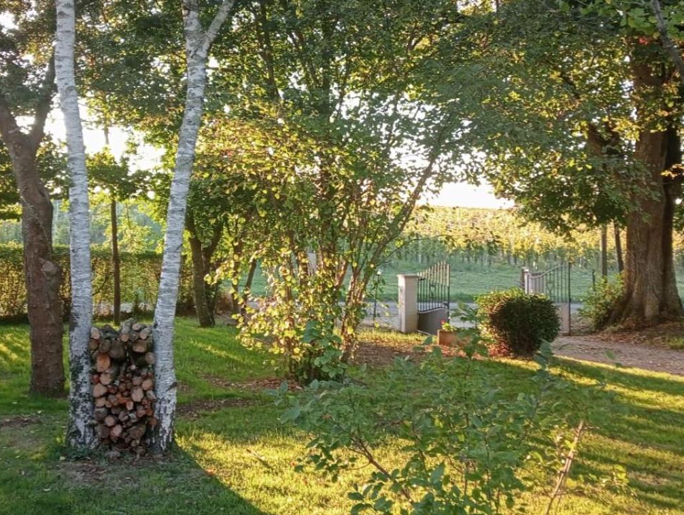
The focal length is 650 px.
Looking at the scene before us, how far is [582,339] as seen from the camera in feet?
48.3

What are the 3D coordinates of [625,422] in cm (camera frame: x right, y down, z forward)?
(302, 175, 723)

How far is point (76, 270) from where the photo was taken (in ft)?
18.0

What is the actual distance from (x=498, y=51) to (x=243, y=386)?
5.33 metres

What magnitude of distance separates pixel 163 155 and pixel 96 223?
6635 millimetres

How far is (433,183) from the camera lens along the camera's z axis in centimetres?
752

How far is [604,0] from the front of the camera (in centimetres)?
349

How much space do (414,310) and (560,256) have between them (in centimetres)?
1621

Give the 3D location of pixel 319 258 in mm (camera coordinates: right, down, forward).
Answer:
(-291, 8, 8078)

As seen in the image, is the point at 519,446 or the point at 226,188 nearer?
the point at 519,446

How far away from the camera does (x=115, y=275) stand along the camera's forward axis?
1250 cm

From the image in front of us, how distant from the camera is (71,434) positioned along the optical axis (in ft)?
18.0

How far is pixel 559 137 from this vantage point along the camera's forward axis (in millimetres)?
7509

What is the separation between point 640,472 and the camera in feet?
18.3

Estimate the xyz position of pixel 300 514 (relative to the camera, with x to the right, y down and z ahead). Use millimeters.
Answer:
(-279, 1668, 4348)

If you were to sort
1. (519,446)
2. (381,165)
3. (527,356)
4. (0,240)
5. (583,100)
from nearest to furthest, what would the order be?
(519,446), (381,165), (583,100), (527,356), (0,240)

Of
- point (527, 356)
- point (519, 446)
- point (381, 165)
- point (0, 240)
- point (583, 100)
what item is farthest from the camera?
point (0, 240)

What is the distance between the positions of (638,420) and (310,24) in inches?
234

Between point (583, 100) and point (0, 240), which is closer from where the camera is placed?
point (583, 100)

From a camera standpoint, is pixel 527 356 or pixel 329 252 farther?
pixel 527 356

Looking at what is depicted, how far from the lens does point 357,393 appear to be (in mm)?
3050

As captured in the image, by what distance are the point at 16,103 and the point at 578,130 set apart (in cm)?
778

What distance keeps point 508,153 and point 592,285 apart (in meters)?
12.9
